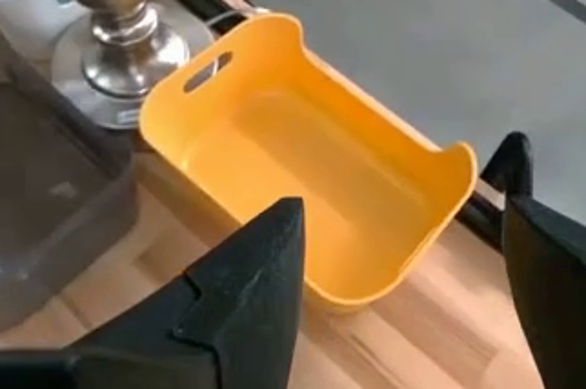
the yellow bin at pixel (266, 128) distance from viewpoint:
471 mm
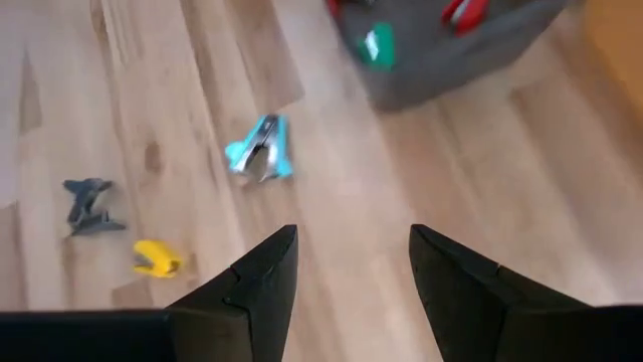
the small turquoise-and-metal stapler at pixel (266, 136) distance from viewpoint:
257 mm
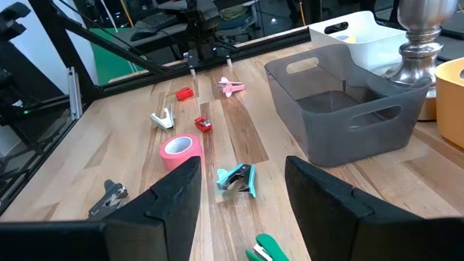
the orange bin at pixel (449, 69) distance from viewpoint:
276 mm
